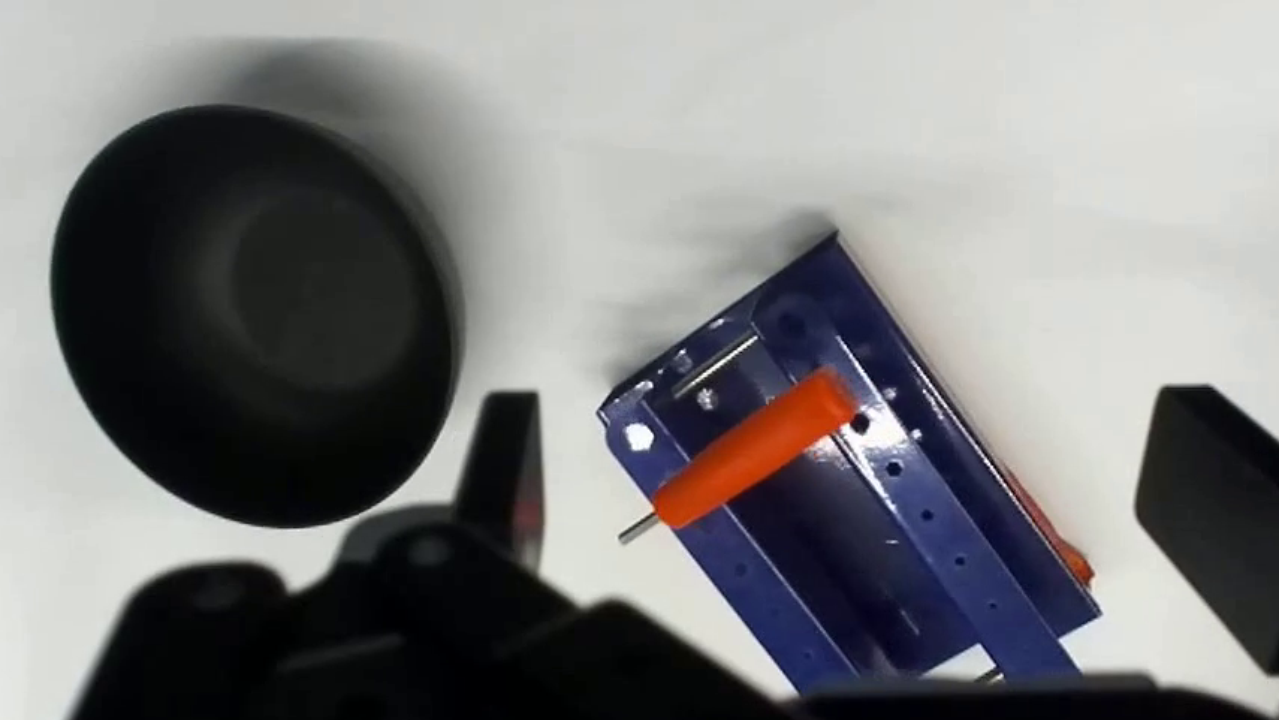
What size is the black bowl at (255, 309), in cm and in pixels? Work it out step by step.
Actual span ≈ 18.5 cm
Edge pixels: (254, 110), (254, 523)
Span in pixels = 523 - 110 = 413 px
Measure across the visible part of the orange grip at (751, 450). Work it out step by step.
Actual span ≈ 9.3 cm
Edge pixels: (657, 513), (843, 389)
Span in pixels = sqrt((843 - 657)^2 + (513 - 389)^2) = 224 px
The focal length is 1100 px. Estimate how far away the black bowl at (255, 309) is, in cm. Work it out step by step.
Distance from the camera = focal length * actual span / span in pixels = 1100 * 18.5 / 413 = 49.3 cm
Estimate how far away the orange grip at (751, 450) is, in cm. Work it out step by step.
Distance from the camera = focal length * actual span / span in pixels = 1100 * 9.3 / 224 = 45.7 cm
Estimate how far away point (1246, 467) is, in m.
0.136
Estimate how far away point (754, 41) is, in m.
0.475
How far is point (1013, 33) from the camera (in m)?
0.455
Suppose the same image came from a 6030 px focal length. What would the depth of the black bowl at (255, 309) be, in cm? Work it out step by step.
Distance from the camera = focal length * actual span / span in pixels = 6030 * 18.5 / 413 = 270.1 cm
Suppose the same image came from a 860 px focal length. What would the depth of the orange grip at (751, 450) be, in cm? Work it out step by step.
Distance from the camera = focal length * actual span / span in pixels = 860 * 9.3 / 224 = 35.7 cm
